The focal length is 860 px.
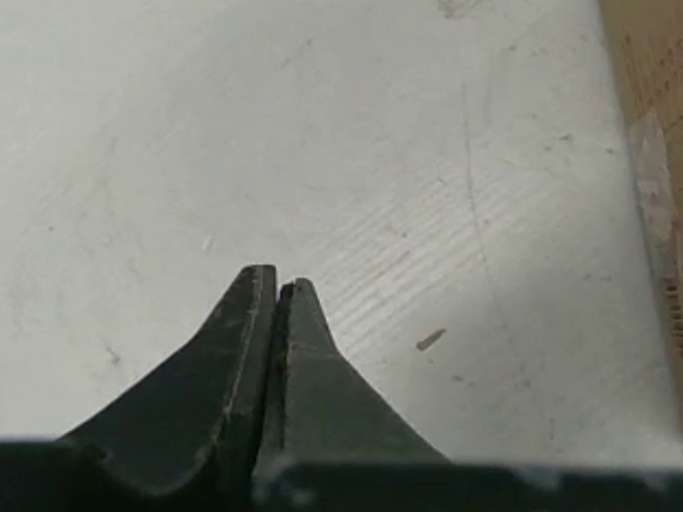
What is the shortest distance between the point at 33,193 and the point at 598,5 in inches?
9.12

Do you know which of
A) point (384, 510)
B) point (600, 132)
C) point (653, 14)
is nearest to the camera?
point (384, 510)

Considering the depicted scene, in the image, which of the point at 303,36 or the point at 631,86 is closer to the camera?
the point at 631,86

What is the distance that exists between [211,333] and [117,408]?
0.084 feet

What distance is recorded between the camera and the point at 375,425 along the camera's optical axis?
0.084m

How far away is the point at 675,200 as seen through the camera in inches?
10.09

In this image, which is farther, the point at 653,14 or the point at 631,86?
the point at 631,86

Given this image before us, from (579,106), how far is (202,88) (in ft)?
0.472

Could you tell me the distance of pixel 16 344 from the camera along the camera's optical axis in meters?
0.342

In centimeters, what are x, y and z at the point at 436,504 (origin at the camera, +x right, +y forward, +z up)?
(0.4, 3.3, -0.9)

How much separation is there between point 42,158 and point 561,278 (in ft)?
0.682

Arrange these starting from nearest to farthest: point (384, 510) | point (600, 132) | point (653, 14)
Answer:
point (384, 510) → point (653, 14) → point (600, 132)

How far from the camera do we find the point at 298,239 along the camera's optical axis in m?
0.328

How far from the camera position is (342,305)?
1.067 feet

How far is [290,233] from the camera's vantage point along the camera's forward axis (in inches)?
12.94

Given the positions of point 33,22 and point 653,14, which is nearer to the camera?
point 653,14

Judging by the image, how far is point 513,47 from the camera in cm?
32.1

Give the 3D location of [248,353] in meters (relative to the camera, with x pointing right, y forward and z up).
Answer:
(-0.011, 0.105, -0.012)

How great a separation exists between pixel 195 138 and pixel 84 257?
0.213 ft

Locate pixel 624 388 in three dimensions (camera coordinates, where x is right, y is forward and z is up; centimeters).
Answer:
(10.0, 31.1, -4.6)

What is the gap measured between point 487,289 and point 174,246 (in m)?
0.120

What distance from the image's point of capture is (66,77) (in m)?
0.343

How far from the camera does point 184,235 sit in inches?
13.15
